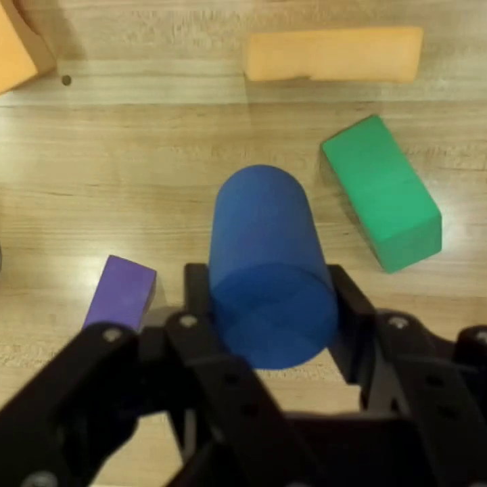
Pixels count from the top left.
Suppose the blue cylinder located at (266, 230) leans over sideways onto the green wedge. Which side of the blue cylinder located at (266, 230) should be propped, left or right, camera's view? right
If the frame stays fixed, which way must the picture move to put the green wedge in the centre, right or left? left
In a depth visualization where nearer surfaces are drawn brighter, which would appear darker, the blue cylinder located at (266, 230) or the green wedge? the green wedge
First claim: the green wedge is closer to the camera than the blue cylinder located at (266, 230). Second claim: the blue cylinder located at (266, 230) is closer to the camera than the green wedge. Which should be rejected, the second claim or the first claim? the first claim
